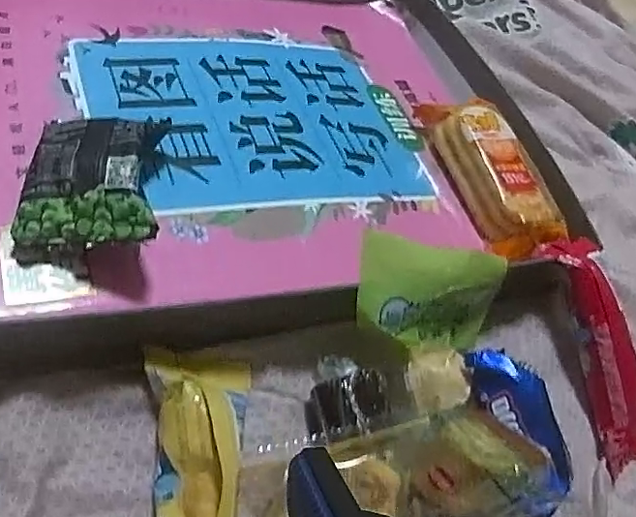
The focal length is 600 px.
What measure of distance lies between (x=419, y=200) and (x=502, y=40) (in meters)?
0.201

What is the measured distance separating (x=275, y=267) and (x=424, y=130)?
148mm

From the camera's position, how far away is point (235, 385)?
196 mm

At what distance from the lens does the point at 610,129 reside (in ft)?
1.439

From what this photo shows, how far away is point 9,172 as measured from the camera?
208 mm

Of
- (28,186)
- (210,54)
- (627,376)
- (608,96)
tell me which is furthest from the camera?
(608,96)

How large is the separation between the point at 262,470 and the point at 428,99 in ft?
0.827

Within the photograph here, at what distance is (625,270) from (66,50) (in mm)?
331

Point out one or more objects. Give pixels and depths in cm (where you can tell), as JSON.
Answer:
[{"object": "long red stick", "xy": [602, 357], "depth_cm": 25.9}, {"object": "dark green-pea packet", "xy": [82, 194], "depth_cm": 19.1}, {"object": "shallow dark tray", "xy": [51, 341], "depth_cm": 16.2}, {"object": "green packet", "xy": [430, 288], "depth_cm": 21.6}, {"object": "blue packet", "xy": [516, 424]}, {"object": "orange biscuit pack", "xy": [497, 168], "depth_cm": 29.8}]

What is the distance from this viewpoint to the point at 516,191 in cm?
29.4

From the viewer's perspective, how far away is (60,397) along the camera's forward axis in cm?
17.0

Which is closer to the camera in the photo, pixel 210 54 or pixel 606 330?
pixel 606 330

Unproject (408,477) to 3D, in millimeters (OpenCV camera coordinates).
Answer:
(30, 65, 174)

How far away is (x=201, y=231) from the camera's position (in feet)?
0.756

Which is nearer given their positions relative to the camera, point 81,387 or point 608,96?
point 81,387

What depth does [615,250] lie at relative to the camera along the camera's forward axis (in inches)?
13.34

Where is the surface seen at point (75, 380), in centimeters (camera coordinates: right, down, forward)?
(-7.6, 3.9, 17.6)

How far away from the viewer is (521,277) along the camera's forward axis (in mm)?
267
